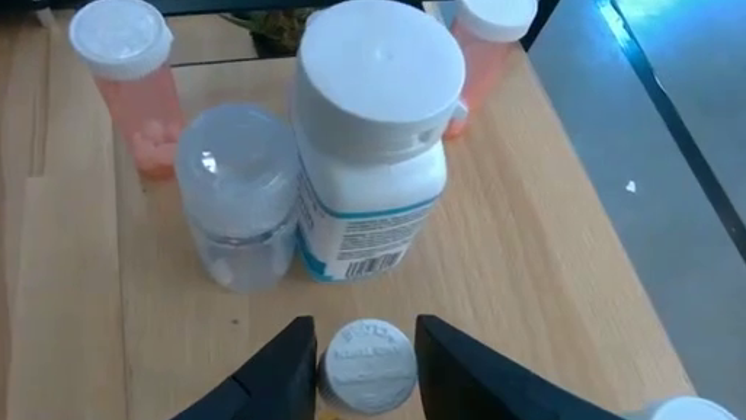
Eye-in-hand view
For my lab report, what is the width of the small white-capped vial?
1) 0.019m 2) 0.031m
1
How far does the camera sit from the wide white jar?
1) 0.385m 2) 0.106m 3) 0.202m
2
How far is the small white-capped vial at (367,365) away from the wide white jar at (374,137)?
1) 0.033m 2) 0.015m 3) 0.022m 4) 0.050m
4
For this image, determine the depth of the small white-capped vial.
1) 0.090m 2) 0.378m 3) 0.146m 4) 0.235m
1
